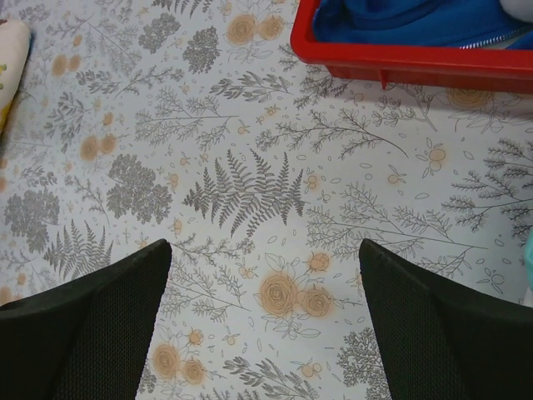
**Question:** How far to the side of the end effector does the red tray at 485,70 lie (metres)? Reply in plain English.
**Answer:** With respect to the gripper tips, the lateral displacement of the red tray at 485,70 is 0.145 m to the right.

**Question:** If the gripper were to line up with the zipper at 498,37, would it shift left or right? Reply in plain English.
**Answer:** To bring the tool in line with the zipper at 498,37, nudge it right.

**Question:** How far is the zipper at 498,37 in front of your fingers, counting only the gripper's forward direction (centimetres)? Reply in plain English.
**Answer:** Along where the gripper points, the separation between its tips and the zipper at 498,37 is 18.1 cm.

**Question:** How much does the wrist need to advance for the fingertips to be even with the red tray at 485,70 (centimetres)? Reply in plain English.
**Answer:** Along where the gripper points, the separation between its tips and the red tray at 485,70 is 12.3 cm.

